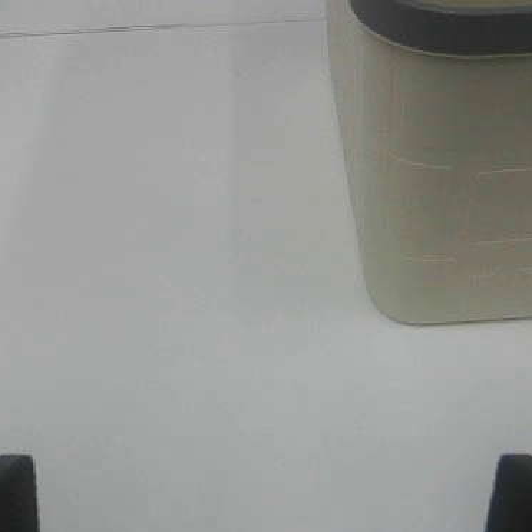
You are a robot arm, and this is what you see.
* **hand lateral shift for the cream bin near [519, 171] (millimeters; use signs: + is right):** 122
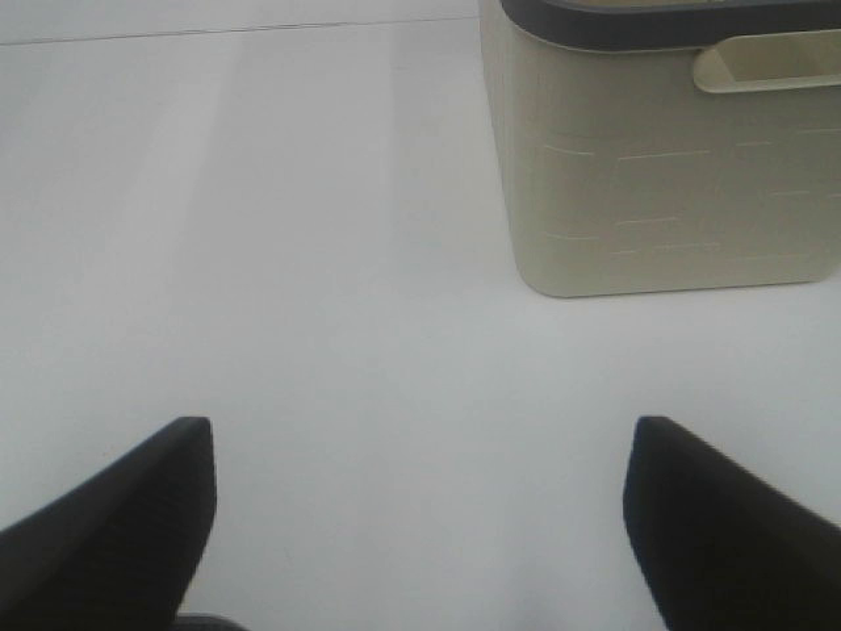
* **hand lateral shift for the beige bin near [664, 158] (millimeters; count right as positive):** 126
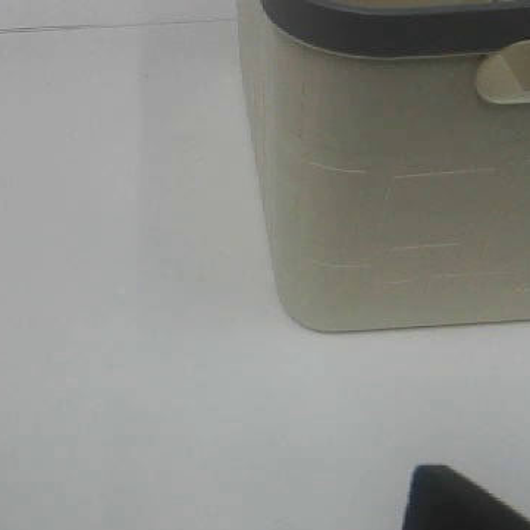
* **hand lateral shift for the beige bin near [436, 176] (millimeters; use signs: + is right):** 122
